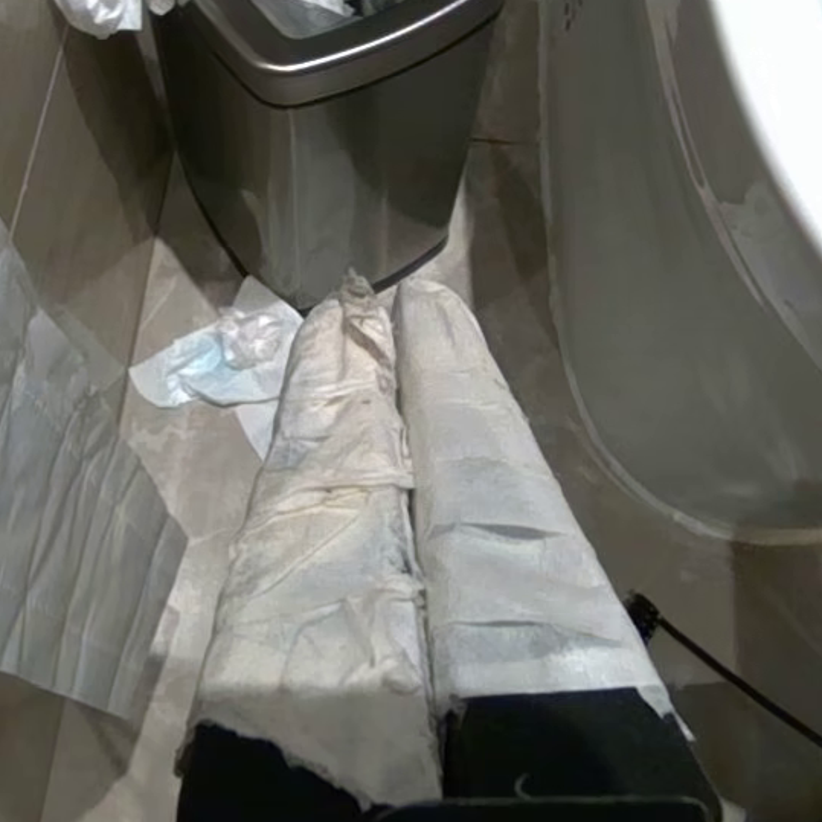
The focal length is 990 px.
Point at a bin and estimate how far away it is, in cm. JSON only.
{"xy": [328, 96], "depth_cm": 57.2}
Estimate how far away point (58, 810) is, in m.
0.672
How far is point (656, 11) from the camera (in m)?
0.469
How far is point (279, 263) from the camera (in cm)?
75.7
